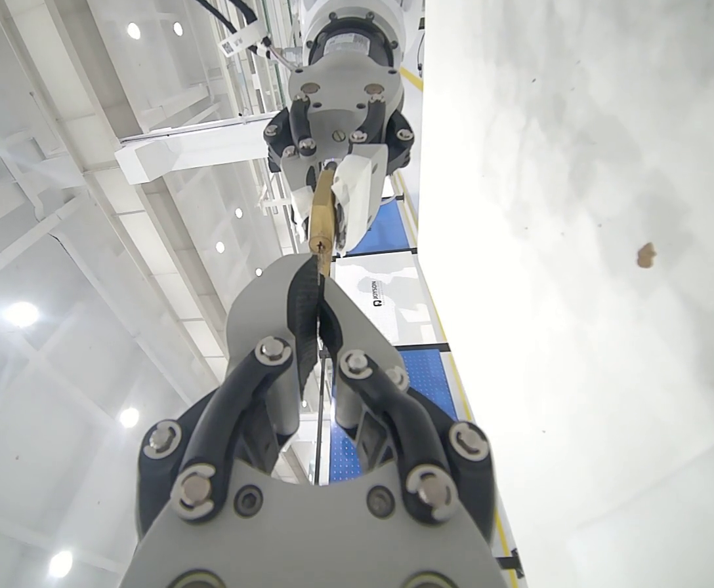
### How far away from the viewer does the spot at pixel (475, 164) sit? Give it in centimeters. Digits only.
39.4

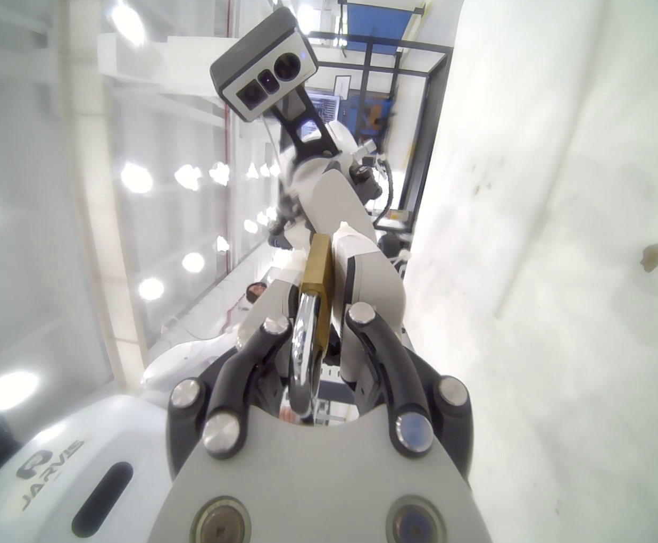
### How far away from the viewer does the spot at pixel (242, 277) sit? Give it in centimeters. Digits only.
580.2

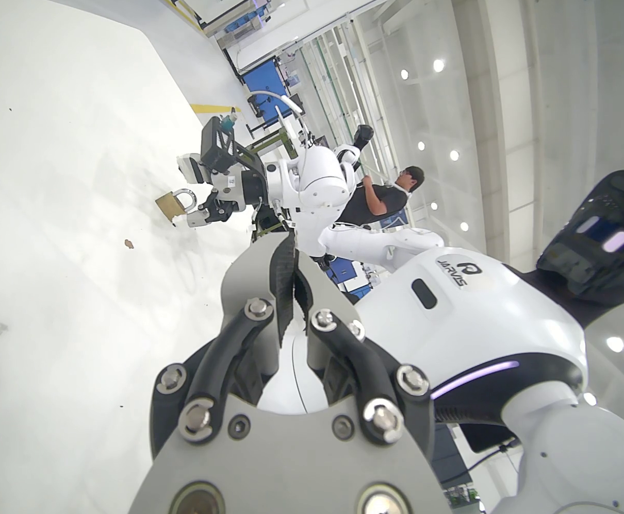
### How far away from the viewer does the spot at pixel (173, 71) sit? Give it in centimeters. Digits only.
229.4

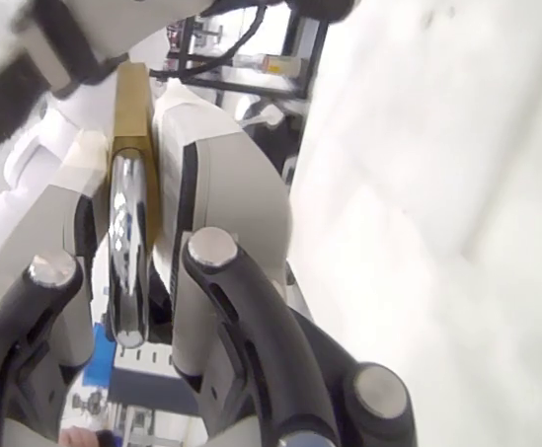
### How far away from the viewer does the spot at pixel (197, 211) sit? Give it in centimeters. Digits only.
9.7

